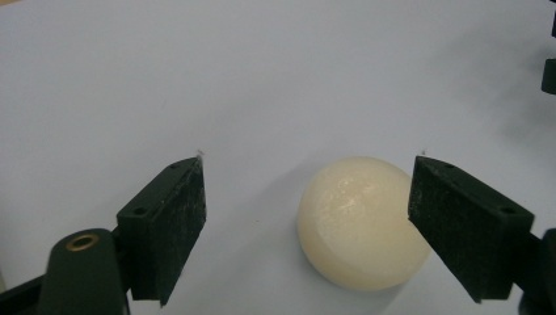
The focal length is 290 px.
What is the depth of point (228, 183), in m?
0.18
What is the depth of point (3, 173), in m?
0.17
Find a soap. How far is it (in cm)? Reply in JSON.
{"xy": [365, 247], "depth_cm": 12.7}
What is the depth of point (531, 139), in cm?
21.2
